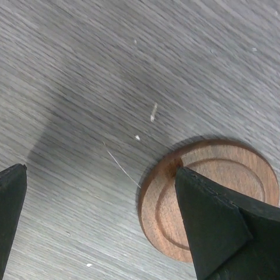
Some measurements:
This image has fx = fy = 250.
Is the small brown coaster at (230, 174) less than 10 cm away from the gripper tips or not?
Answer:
Yep
